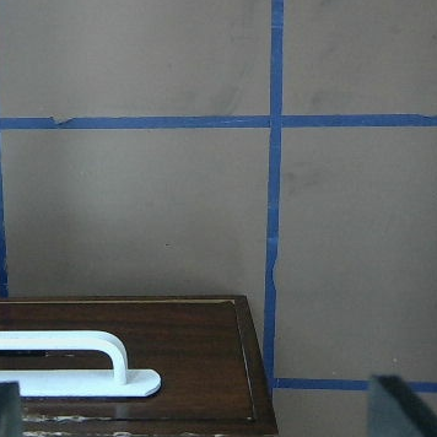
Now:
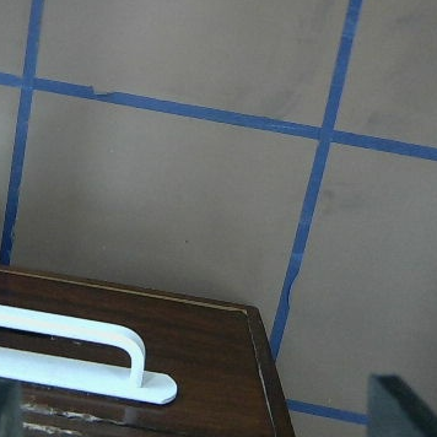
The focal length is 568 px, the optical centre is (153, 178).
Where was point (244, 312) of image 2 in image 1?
[232, 302]
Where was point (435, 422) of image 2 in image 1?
on the gripper
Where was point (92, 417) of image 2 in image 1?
[80, 418]
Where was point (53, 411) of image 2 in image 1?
[44, 418]
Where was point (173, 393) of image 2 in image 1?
[156, 385]
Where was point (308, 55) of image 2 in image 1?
[244, 51]
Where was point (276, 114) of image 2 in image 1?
[226, 111]
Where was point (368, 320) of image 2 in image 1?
[353, 290]
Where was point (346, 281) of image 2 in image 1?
[324, 256]
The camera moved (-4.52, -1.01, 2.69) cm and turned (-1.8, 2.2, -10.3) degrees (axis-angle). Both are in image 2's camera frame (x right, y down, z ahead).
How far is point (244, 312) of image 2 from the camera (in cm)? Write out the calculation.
In image 1: (232, 302)
Lens distortion: small
With the camera's turn undone = (232, 302) rotated by (1.8, -2.2, 10.3) degrees = (188, 293)
Parallax in x = 188 - 244 = -56 px
Pixels from centre = 188 - 153 = 35 px
Depth = (focal length × move right - pixels from centre × move ahead) / parallax = (568 × (-4.52) - 35 × 2.69) / (-56) = (-2567.36 - 94.15) / (-56) = -2661.51 / (-56) = 47.5 cm
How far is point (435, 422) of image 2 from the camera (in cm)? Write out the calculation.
In image 1: it moves with the camera, so can't triangulate
Depth by eye ≈ 11.8 cm
